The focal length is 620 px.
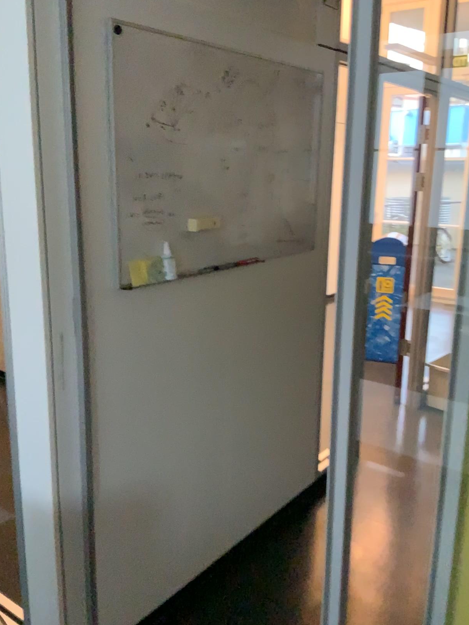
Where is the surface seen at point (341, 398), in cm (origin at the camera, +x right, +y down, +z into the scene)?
(20, 16, 115)

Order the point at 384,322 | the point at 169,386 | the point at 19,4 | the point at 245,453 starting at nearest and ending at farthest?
1. the point at 19,4
2. the point at 169,386
3. the point at 245,453
4. the point at 384,322

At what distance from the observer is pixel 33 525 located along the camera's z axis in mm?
1880

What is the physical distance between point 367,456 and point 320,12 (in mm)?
2355

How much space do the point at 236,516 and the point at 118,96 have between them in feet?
5.79

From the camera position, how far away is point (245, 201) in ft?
7.61

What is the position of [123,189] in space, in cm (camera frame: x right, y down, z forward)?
(-33, -36, 181)

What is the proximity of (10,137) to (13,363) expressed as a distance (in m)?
0.64

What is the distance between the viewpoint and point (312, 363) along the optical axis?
300 centimetres

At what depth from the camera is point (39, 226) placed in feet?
5.49

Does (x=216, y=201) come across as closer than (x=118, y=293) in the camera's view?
No

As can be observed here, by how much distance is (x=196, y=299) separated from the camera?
2204mm

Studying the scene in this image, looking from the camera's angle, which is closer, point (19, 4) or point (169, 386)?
point (19, 4)

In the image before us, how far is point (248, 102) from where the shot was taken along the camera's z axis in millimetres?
2255

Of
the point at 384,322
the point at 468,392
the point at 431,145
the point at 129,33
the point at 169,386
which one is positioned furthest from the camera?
the point at 384,322

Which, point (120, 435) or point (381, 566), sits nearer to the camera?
point (120, 435)

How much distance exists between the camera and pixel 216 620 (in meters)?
2.29

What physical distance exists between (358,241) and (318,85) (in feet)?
5.74

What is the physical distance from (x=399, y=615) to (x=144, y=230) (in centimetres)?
172

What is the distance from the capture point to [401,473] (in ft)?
11.3

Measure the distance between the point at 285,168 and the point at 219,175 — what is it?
0.47m

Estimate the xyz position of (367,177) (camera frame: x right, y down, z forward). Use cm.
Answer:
(23, -23, 107)

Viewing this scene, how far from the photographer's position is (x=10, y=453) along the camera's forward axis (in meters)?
1.90
